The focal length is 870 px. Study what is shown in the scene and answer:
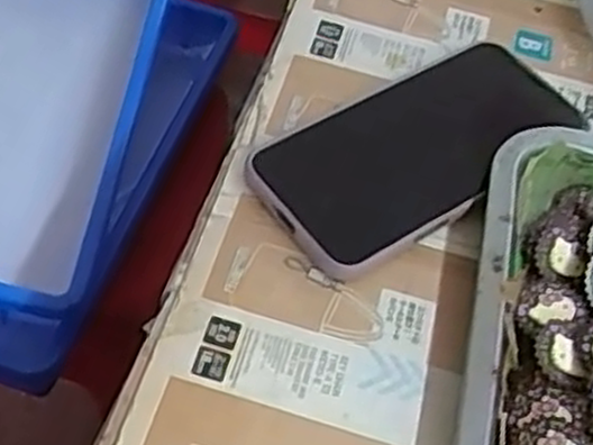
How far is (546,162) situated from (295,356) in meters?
0.154

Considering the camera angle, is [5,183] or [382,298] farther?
[5,183]

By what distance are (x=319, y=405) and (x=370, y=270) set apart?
6.4 cm

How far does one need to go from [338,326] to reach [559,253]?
9.9cm

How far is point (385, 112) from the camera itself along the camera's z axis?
41.7 cm

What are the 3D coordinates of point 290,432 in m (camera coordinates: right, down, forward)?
(-0.002, 0.078, 0.325)

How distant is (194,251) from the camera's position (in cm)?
37.0

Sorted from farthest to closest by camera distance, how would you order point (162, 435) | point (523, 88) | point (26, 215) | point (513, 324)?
point (26, 215), point (523, 88), point (513, 324), point (162, 435)

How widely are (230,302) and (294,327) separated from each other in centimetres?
2.8

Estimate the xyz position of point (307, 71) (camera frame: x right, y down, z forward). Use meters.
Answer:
(0.005, -0.077, 0.444)

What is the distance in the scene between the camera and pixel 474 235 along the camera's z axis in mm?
394

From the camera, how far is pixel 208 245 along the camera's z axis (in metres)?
0.372

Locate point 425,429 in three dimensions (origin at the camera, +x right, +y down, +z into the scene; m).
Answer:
(0.048, 0.078, 0.331)

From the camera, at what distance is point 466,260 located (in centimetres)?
38.8

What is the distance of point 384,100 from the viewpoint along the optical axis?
1.389ft

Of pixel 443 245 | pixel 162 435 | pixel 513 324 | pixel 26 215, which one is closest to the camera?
pixel 162 435

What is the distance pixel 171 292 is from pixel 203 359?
0.035 metres

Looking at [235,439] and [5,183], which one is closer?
[235,439]

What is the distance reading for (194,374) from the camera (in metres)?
0.333

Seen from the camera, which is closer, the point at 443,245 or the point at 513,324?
the point at 513,324

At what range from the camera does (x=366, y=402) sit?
336 mm

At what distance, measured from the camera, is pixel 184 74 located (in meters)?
0.749
